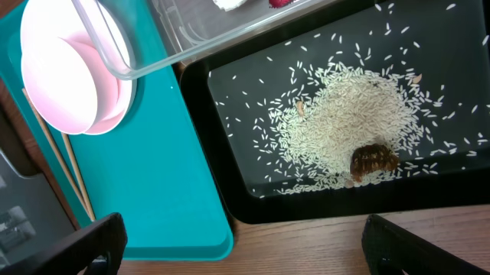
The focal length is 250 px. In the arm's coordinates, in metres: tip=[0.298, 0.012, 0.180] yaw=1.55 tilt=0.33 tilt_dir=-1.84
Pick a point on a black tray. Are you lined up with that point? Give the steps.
Black tray: pixel (458, 187)
Going straight down, the gripper lands at: (299, 113)
Gap right in the picture ≈ 0.145 m
Gap up in the picture ≈ -0.051 m
Picture right, in the arm's axes = (cos(yaw), sin(yaw)) = (cos(1.55), sin(1.55)) = (0.021, 1.000)
Picture up, in the arm's axes = (-sin(yaw), cos(yaw)) = (-1.000, 0.021)
Move = gap right × picture right + gap up × picture up = 0.145 × (0.021, 1.000) + (-0.051) × (-1.000, 0.021) = (0.054, 0.144) m
New position = tip + move = (0.298, 0.012) + (0.054, 0.144) = (0.352, 0.156) m
Length of the move = √(0.054² + 0.144²) = 0.154 m
Lined up (within 0.02 m)? 0.154 ≥ 0.02, so no
